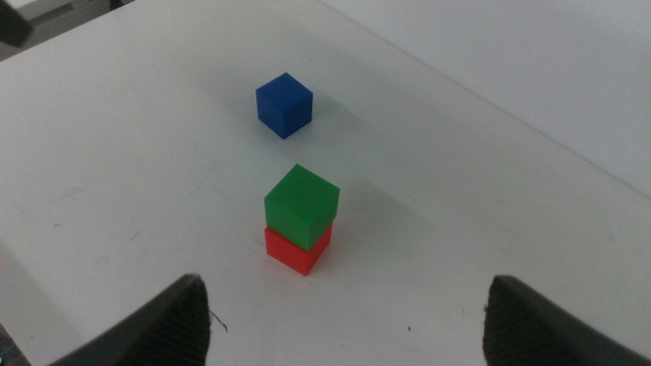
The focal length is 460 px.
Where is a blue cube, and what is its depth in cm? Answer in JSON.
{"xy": [283, 97], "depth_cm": 54.9}
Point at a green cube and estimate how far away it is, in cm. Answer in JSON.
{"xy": [301, 201], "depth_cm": 40.9}
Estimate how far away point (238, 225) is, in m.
0.506
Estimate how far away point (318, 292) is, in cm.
46.5
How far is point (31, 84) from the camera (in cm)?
61.4
